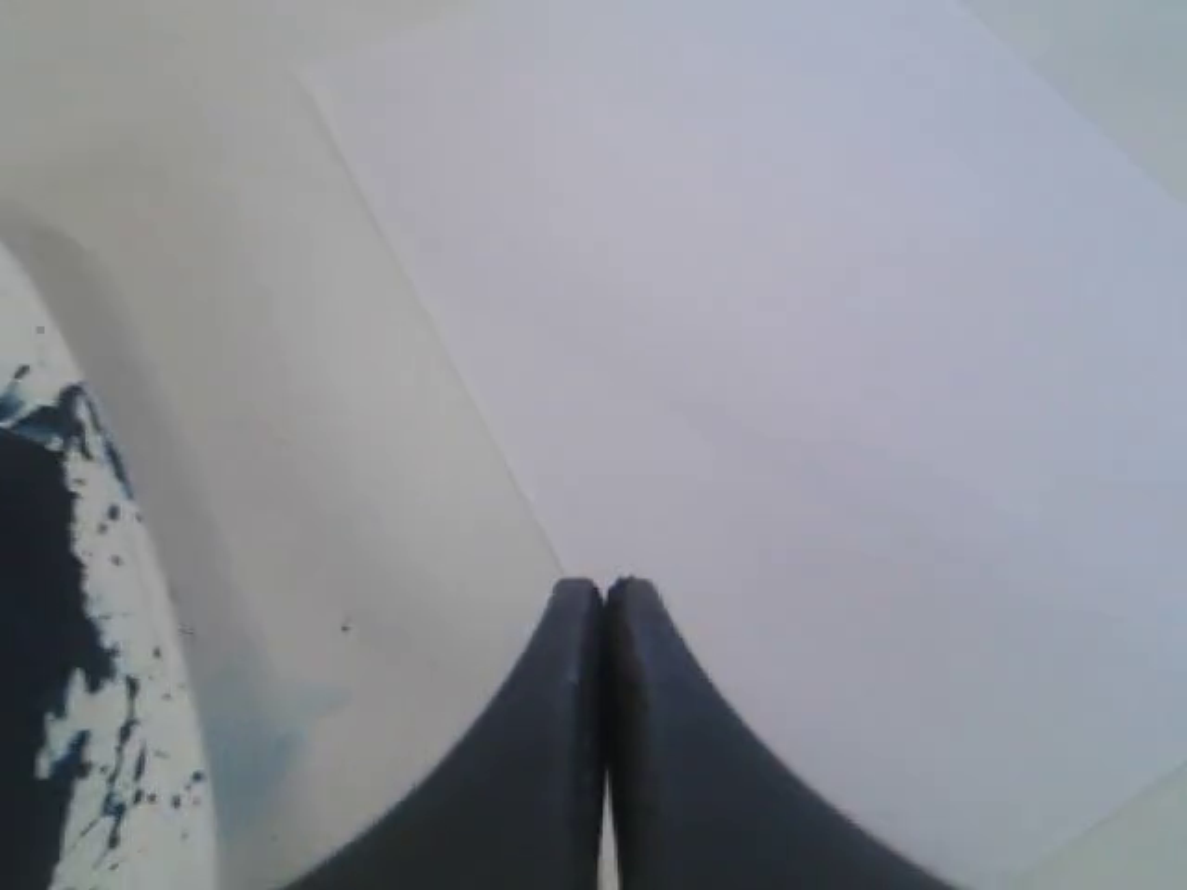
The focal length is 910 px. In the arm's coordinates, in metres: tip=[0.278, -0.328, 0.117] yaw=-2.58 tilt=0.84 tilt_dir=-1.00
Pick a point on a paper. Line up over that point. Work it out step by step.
Paper: at (835, 371)
Where the gripper would land: (598, 745)
Gap right in the picture ≈ 0.064 m
Gap up in the picture ≈ 0.097 m
Picture right, in the arm's axes = (cos(yaw), sin(yaw)) = (cos(-2.58), sin(-2.58)) = (-0.846, -0.533)
Picture up, in the arm's axes = (-sin(yaw), cos(yaw)) = (0.533, -0.846)
Move = gap right · picture right + gap up · picture up = 0.064 · (-0.846, -0.533) + 0.097 · (0.533, -0.846) = (-0.002, -0.116) m
Target = tip + move = (0.278, -0.328) + (-0.002, -0.116) = (0.276, -0.444) m
Length of the move = √((-0.002)² + (-0.116)²) = 0.116 m
Lined up already (within 0.02 m)? 0.116 ≥ 0.02, so no
